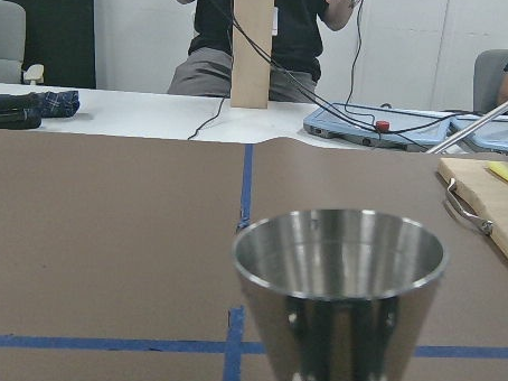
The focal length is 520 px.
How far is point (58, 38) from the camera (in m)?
2.28
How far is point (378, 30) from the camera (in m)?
2.54
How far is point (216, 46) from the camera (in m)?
1.60
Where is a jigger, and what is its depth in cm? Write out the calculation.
Pixel: (345, 343)
Endpoints: (252, 312), (425, 312)
Size in the image = 425 - 252 = 173 px
Physical size ≈ 6.1 cm
Depth = focal length * physical size / size in the image = 520 * 6.1 / 173 = 18.3 cm
